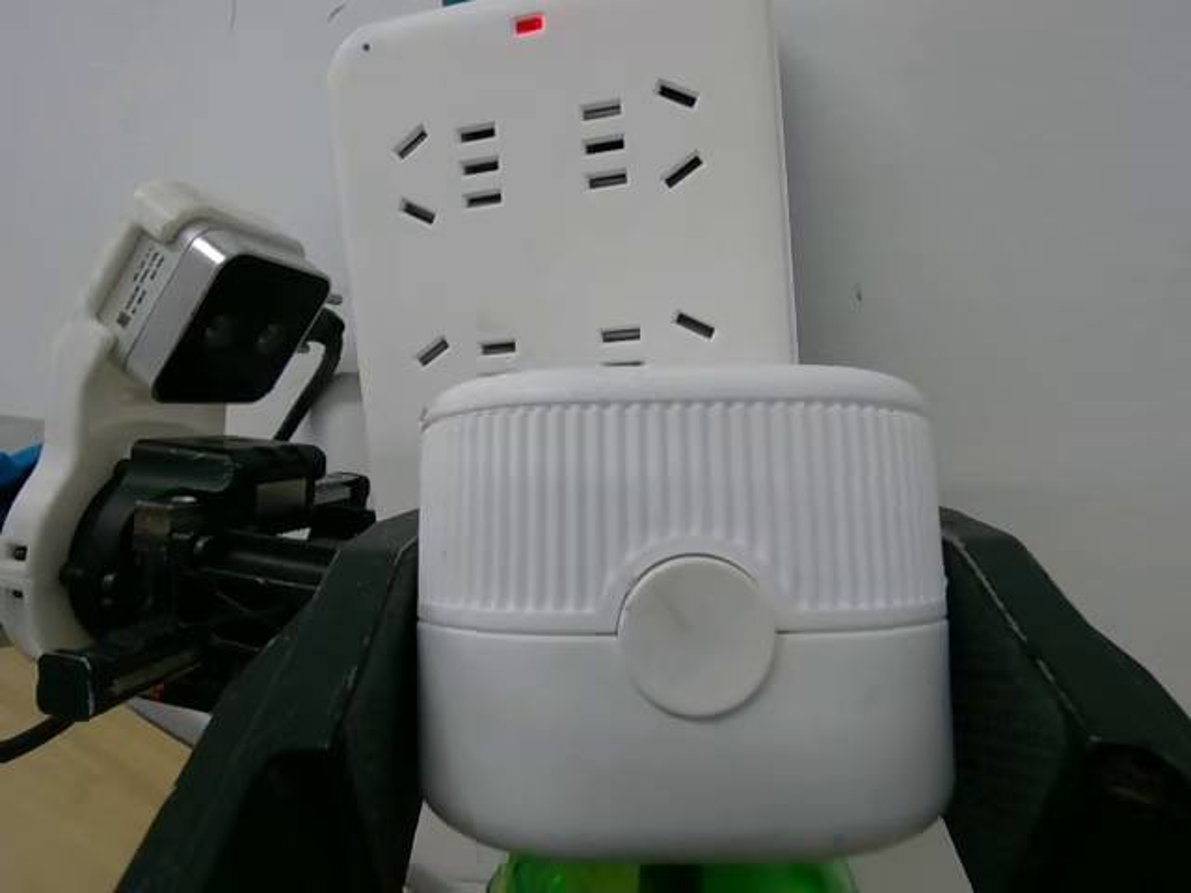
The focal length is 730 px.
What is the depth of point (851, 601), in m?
0.067
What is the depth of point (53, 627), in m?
0.149
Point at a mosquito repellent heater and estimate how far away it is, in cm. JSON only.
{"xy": [672, 598], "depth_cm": 6.6}
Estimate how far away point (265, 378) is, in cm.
17.5
